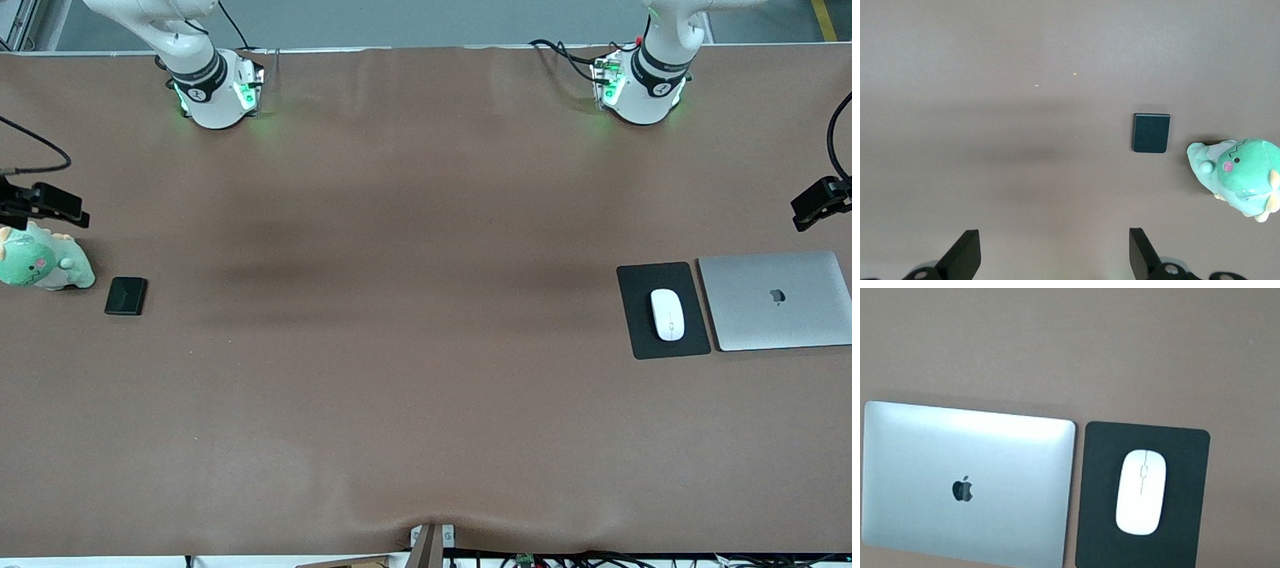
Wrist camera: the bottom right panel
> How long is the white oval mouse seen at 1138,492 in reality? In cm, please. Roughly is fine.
11
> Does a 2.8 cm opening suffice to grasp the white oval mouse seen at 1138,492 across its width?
no
